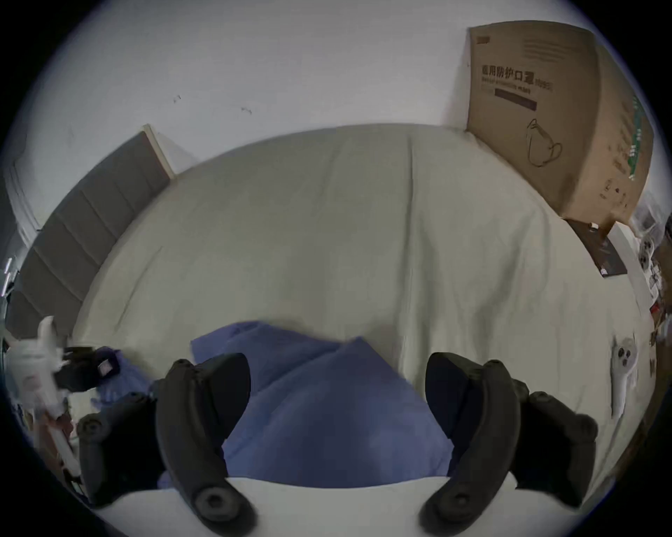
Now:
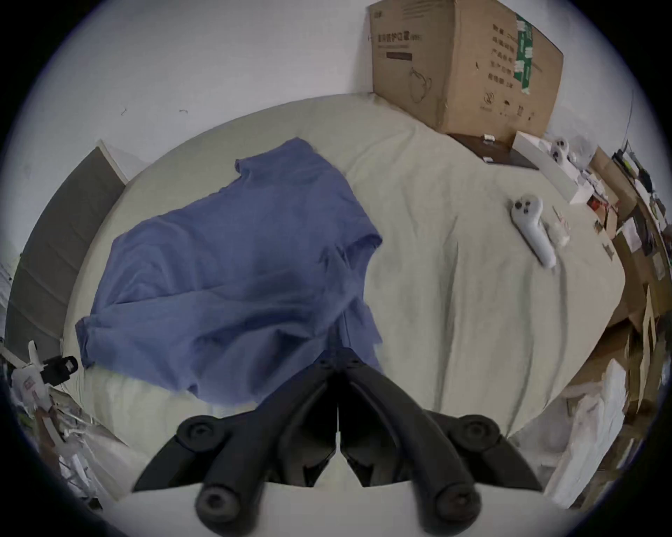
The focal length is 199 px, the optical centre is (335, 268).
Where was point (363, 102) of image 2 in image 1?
[469, 146]
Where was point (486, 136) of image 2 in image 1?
[593, 224]
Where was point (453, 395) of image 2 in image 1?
out of view
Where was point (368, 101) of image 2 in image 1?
[473, 145]
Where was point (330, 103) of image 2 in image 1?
[430, 138]
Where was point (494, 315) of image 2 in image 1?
out of view
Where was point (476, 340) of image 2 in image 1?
out of view
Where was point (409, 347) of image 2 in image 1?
out of view
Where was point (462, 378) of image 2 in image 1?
out of view
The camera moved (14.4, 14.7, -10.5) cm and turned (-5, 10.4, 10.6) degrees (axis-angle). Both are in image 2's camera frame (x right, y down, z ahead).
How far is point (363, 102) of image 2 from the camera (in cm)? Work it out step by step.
Match in image 1: (469, 146)
Lens distortion: too large to triangulate
Depth by eye ~ 57.2 cm
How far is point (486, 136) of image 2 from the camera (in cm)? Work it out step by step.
Match in image 1: (593, 224)
Lens distortion: too large to triangulate
Depth by eye ~ 40.4 cm
